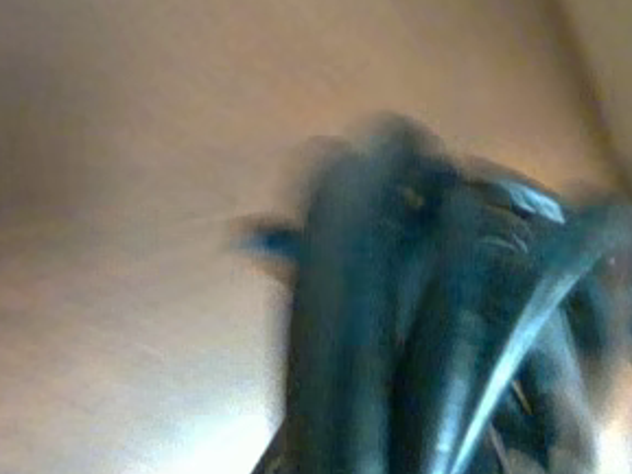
<question>How far is the point at (525,62) from the point at (453,3)?
(A) 14cm (B) 26cm (C) 7cm</question>
<answer>(A) 14cm</answer>
<question>Is it the case that the point at (287,1) lies farther from the camera than the point at (5,453)?
(A) No (B) Yes</question>
<answer>(B) Yes</answer>
<question>What's the camera depth reading for the point at (486,3)?
(A) 64cm (B) 35cm</question>
<answer>(A) 64cm</answer>
<question>does the point at (217,433) exceed 40cm in distance from the camera
(A) Yes (B) No</question>
<answer>(B) No</answer>
